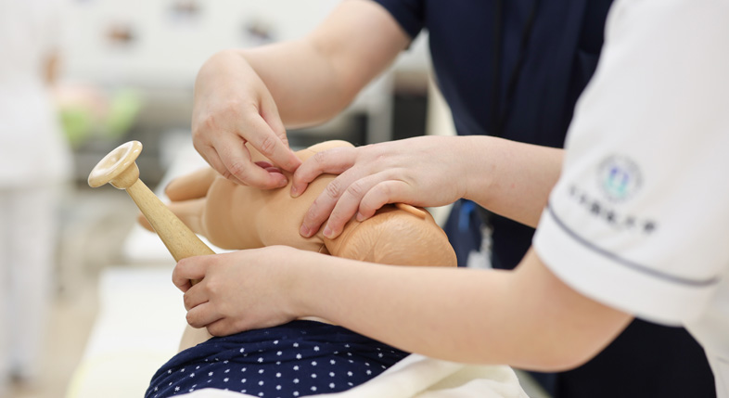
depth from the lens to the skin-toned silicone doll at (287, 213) It's about 905 mm away.
